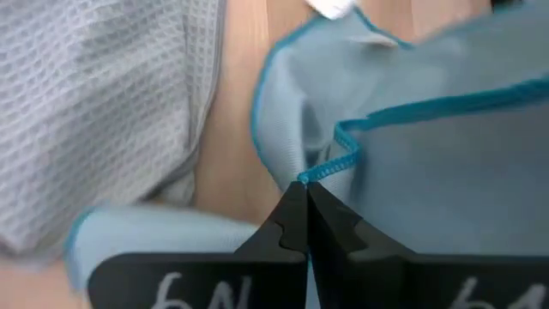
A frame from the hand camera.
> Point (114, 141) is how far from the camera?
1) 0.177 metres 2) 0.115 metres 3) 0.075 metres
1)
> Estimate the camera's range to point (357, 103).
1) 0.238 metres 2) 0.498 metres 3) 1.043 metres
1)
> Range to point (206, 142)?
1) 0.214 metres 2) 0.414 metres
1)
